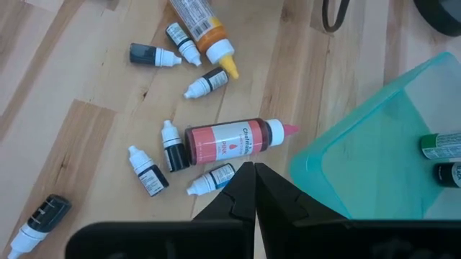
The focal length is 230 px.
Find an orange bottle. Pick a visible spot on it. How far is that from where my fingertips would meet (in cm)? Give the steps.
Where the fingertips would meet: pixel (253, 171), depth ~ 10.9 cm
Orange bottle: pixel (205, 27), depth ~ 23.1 cm
Ahead = object depth - fingertip depth = 23.1 - 10.9 = 12.2 cm
Right of the fingertips ~ -3.6 cm
Down from the fingertips ~ -12.1 cm
Total distance = sqrt(ahead**2 + right**2 + down**2) = sqrt(12.2**2 + (-3.6)**2 + (-12.1)**2) = 17.6 cm
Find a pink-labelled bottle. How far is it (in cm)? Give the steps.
Location: (226, 140)
Edges: (239, 121), (245, 154)
Size in pixels = sqrt((245 - 239)**2 + (154 - 121)**2) = 34 px
True size ~ 3.2 cm
Distance = focal length * true size / size in pixels = 230 * 3.2 / 34 = 21.6 cm
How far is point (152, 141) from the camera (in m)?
0.226
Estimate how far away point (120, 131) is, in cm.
22.0
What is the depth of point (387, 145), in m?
0.315
